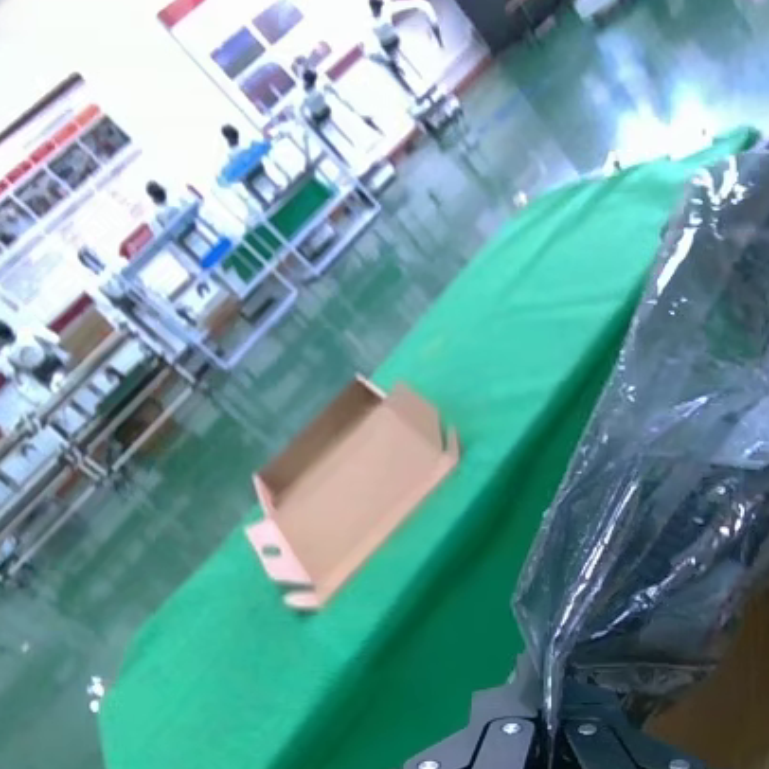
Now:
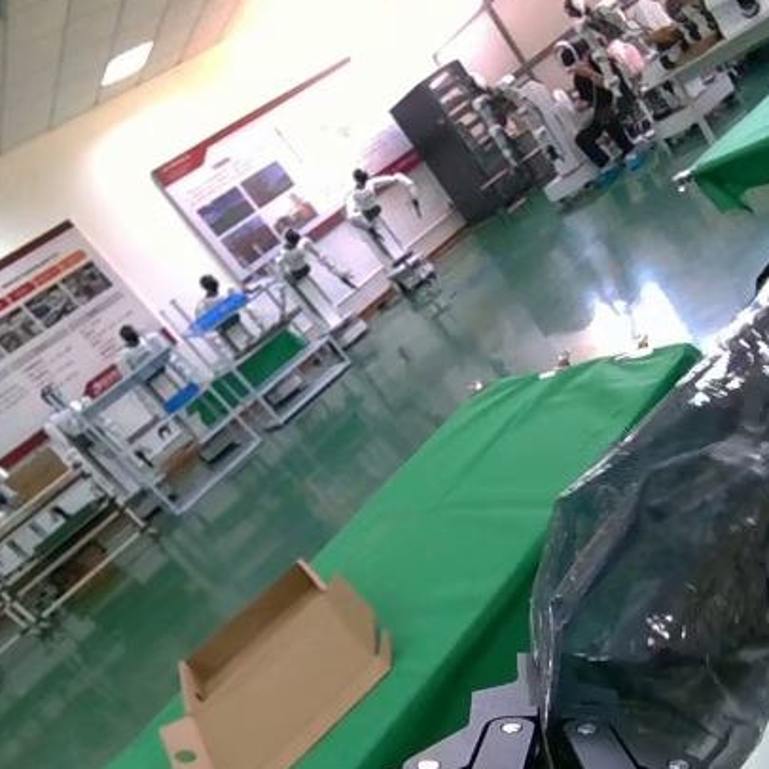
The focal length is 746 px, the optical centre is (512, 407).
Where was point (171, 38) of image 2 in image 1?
out of view
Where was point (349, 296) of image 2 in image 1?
[374, 139]
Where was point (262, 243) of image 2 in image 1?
[279, 85]
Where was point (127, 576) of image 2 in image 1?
[185, 431]
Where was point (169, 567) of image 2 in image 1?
[223, 420]
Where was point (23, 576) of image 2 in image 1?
[89, 433]
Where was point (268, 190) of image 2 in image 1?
[278, 26]
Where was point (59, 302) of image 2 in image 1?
[81, 161]
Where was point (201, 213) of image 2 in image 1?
[212, 56]
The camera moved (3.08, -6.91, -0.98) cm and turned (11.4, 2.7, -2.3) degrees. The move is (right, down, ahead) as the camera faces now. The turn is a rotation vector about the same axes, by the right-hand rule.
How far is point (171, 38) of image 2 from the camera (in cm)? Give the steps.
Same point in image 1: out of view, so can't triangulate
Depth ≈ 681.2 cm
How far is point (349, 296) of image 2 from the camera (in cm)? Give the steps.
Same point in image 1: (374, 139)
Lens distortion: small
With the camera's turn undone = (374, 139) rotated by (-11.4, -2.7, 2.3) degrees = (353, 290)
Parallax in y = 290 - 296 = -6 px, too small to triangulate
Depth ≈ 768.3 cm
